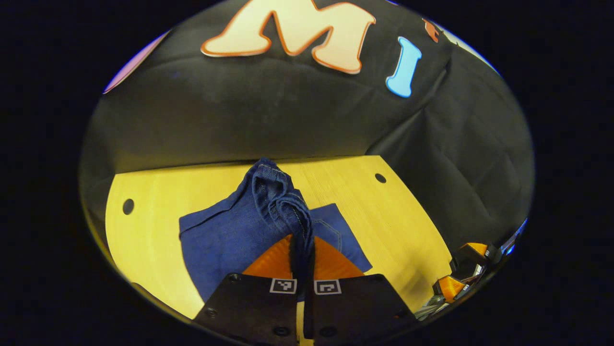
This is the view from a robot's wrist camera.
3D distance between point x=384, y=98 and point x=218, y=87: 36 cm.
measured depth of point x=203, y=116: 23 cm.
distance from camera to point x=320, y=63: 20 cm.
viewer distance to point x=218, y=87: 19 cm.
